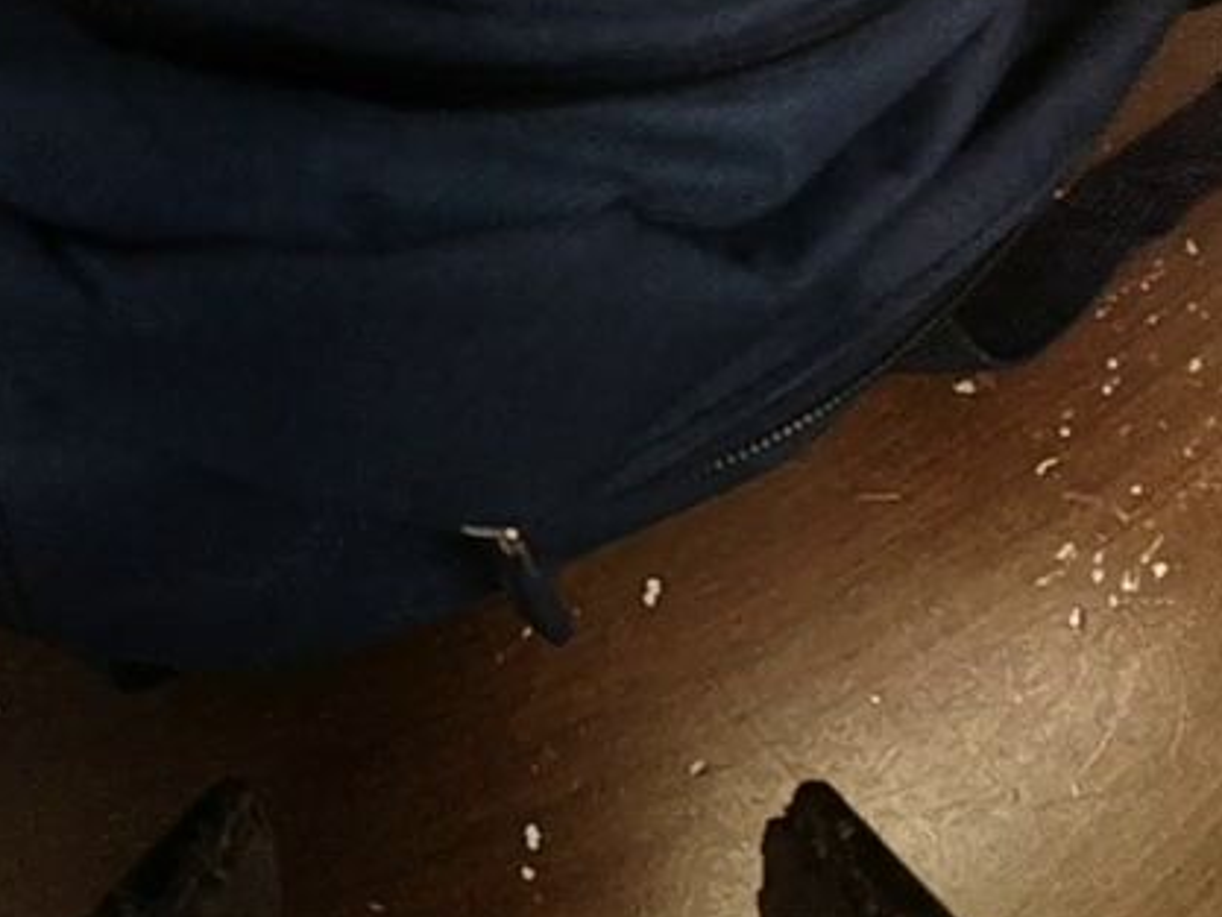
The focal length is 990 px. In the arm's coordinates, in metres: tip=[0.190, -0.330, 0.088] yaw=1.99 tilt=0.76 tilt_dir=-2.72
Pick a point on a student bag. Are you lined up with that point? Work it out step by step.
Student bag: pixel (279, 121)
Spot straight below the gripper: (516, 762)
Offset right in the picture ≈ -0.019 m
Offset up in the picture ≈ 0.059 m
Picture right, in the arm's axes = (cos(yaw), sin(yaw)) = (cos(1.99), sin(1.99)) = (-0.407, 0.913)
Picture up, in the arm's axes = (-sin(yaw), cos(yaw)) = (-0.913, -0.407)
Move = offset right × picture right + offset up × picture up = -0.019 × (-0.407, 0.913) + 0.059 × (-0.913, -0.407) = (-0.046, -0.041) m
Goal = tip + move = (0.190, -0.330) + (-0.046, -0.041) = (0.144, -0.371) m
Distance to move = √((-0.046)² + (-0.041)²) = 0.062 m
Lined up (within 0.02 m)? 0.062 ≥ 0.02, so no
